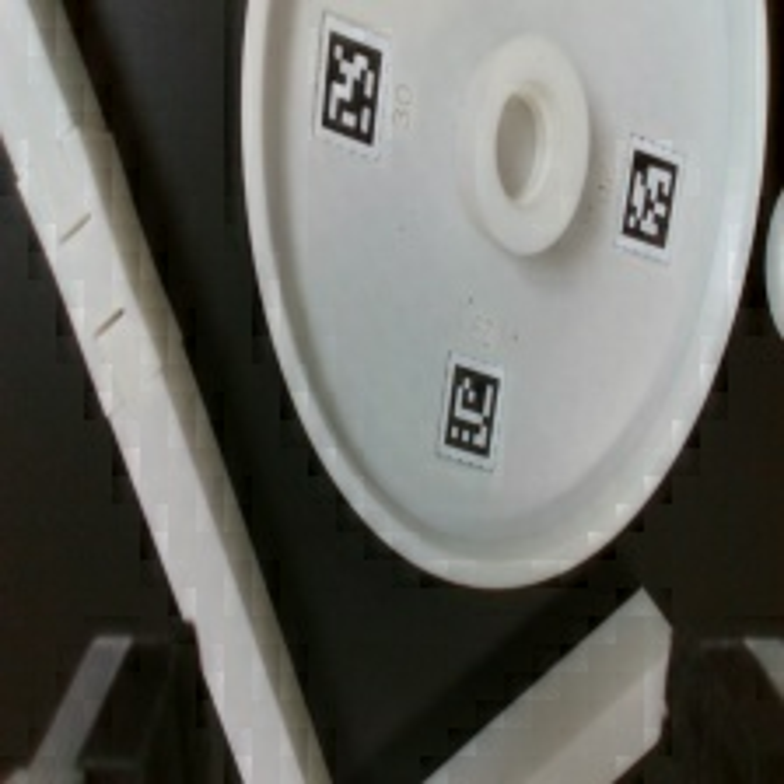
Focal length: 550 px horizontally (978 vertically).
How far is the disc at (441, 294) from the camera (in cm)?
21.6
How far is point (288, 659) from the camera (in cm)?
23.0
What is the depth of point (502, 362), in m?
0.230
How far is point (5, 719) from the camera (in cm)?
22.4
